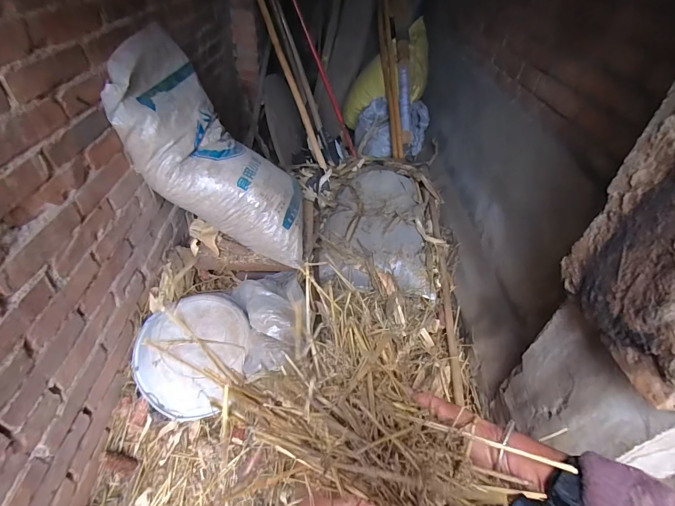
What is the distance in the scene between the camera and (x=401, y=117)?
5.858 feet

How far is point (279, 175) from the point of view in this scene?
1.13 meters

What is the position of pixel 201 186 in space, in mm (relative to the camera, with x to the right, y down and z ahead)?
(-378, -184, 973)

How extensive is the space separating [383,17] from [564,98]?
1.31 metres

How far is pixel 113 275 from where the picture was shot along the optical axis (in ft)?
2.80

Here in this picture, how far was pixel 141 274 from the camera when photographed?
978 millimetres

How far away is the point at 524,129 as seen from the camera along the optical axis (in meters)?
1.05

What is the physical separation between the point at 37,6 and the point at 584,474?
3.356 ft

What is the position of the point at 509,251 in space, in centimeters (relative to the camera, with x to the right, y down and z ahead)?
(53.5, -0.6, 108.9)

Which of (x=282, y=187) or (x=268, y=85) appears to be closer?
(x=282, y=187)

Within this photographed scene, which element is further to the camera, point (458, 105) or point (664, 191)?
point (458, 105)

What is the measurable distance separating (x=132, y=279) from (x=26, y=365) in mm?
342

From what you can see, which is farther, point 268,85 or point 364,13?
point 364,13

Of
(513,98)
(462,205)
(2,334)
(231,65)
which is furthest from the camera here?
(231,65)

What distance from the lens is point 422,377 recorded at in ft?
3.41

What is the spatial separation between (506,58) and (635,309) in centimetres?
102.4

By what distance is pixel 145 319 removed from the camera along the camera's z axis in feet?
3.20

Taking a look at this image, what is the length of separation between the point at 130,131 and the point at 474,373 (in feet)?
3.80

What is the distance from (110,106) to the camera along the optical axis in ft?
2.64

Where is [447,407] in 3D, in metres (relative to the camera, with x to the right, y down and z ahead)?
(0.119, 0.167, 0.377)

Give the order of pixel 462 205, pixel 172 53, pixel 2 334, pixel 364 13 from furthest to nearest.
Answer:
pixel 364 13 > pixel 462 205 > pixel 172 53 > pixel 2 334

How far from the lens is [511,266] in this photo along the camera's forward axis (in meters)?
1.06

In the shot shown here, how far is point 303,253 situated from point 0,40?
2.588 ft
